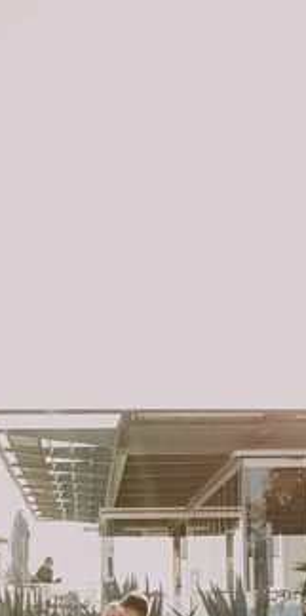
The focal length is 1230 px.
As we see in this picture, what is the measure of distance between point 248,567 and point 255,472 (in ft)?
5.37

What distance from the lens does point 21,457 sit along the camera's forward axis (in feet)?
67.3

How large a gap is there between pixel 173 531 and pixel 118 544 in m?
1.92

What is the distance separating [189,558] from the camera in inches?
1166

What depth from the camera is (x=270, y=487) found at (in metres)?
20.4

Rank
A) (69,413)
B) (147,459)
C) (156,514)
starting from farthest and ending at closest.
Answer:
(156,514) → (147,459) → (69,413)

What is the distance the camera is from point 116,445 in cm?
1897

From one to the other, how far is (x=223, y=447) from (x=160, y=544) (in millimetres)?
12558

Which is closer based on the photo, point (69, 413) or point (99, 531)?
point (69, 413)

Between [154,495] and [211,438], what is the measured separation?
8355 millimetres

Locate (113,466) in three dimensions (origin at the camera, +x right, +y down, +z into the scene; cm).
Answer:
(-70, 280, 2167)

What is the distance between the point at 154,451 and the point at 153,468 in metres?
2.89

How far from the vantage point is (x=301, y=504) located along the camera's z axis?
20.3 metres

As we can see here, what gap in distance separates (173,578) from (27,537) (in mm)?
11036

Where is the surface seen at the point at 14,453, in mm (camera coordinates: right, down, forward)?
(-2241, 2363, 19971)

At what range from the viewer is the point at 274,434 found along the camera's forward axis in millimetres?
19088

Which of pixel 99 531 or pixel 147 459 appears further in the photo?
pixel 99 531

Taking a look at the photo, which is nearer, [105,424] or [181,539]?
[105,424]

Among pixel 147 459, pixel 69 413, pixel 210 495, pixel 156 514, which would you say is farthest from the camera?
pixel 156 514

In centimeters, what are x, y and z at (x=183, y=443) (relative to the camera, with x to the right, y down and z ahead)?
(48, 214, 1932)

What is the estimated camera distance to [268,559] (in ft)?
64.5

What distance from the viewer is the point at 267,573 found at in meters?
19.6

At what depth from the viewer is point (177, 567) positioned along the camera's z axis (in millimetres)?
31541
